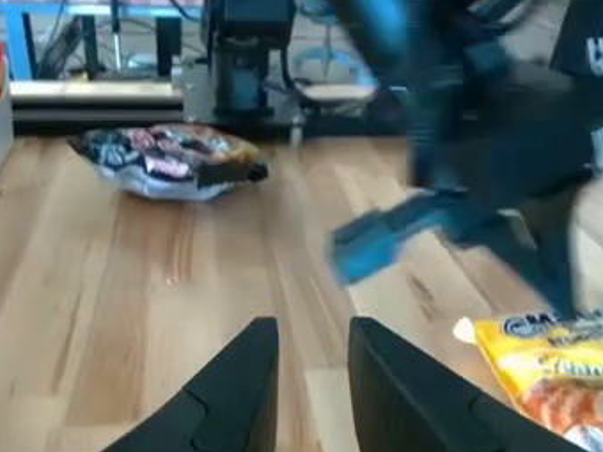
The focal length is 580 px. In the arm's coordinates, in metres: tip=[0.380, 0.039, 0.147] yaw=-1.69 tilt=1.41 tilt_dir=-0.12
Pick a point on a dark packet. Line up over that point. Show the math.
Dark packet: at (169, 160)
Spot straight below the gripper: below the image
Error right in the image: about -0.084 m
Error up in the image: about 0.325 m
Image right, in the arm's axes = (cos(yaw), sin(yaw)) = (cos(-1.69), sin(-1.69)) = (-0.119, -0.993)
Image up, in the arm's axes = (-sin(yaw), cos(yaw)) = (0.993, -0.119)
Move = error right * image right + error up * image up = -0.084 * (-0.119, -0.993) + 0.325 * (0.993, -0.119) = (0.333, 0.045) m
Goal = tip + move = (0.380, 0.039) + (0.333, 0.045) = (0.713, 0.084) m
Length of the move = sqrt(0.333^2 + 0.045^2) = 0.336 m
Lined up to begin with (within 0.02 m)? 0.336 >= 0.02, so no
